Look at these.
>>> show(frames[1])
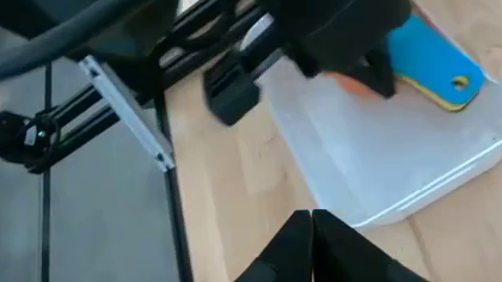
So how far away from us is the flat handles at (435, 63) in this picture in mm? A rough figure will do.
249
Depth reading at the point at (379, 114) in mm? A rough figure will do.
331
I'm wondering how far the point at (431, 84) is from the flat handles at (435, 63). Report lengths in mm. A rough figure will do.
14
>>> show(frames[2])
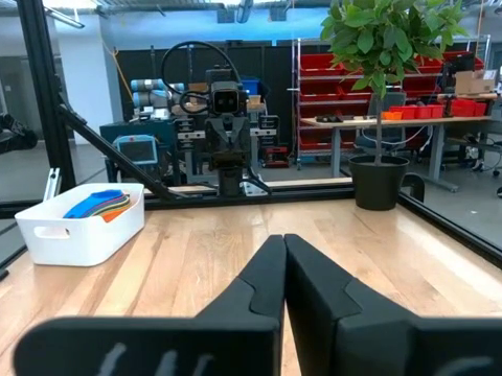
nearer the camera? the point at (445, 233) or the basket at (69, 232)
basket at (69, 232)
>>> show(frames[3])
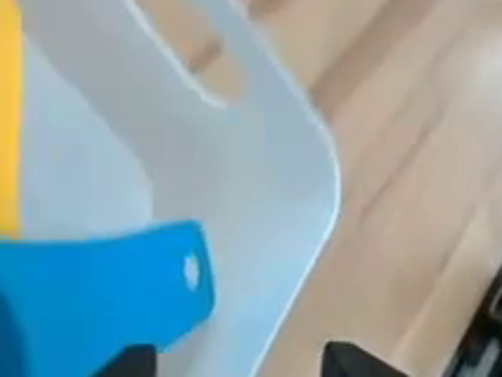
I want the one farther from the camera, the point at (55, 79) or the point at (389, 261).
point at (389, 261)
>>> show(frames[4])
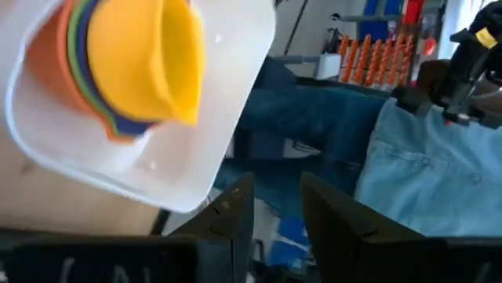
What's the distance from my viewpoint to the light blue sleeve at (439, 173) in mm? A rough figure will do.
560
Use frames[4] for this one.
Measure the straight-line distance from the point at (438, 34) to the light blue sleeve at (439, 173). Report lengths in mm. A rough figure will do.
3604
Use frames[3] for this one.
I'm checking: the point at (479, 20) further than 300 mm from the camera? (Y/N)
Y
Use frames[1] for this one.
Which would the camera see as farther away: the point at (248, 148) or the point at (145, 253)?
point at (145, 253)
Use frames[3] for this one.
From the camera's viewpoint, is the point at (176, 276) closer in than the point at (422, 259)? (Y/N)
Y
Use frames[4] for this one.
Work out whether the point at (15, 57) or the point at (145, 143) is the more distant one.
point at (145, 143)
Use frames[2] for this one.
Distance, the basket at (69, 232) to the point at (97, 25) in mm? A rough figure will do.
5607
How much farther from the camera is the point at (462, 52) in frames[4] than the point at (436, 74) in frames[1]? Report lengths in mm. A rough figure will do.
176
